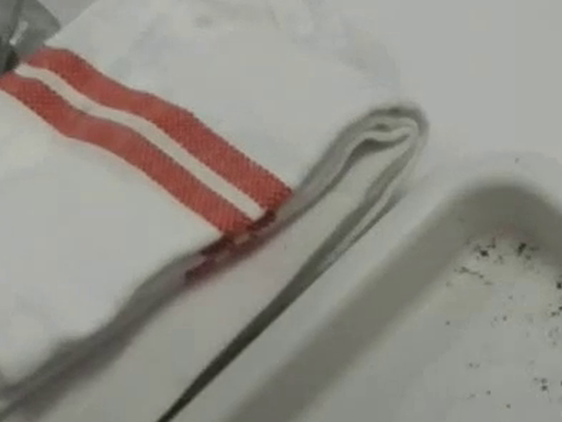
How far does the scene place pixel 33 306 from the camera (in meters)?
0.313

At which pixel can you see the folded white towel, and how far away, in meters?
[72, 188], 0.341 meters

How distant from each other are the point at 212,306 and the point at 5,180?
0.287 feet

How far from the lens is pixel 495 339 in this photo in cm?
30.5

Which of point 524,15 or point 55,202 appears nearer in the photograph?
point 55,202

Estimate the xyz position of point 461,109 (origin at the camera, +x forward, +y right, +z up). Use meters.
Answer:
(0.366, 0.062, 0.036)

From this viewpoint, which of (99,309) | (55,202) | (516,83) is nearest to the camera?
(99,309)

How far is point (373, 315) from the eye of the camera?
31.3 centimetres

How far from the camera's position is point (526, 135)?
349mm

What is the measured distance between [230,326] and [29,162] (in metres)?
0.095

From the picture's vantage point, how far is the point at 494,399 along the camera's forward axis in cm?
29.5

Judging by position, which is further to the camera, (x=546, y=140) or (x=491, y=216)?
(x=546, y=140)

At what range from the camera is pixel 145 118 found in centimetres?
35.1

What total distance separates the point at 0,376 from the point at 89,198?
0.062 m

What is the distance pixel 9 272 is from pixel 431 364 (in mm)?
124

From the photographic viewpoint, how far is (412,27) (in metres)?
0.395

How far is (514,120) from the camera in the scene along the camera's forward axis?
355 millimetres

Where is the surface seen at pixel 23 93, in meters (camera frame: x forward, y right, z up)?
(0.382, -0.082, 0.038)
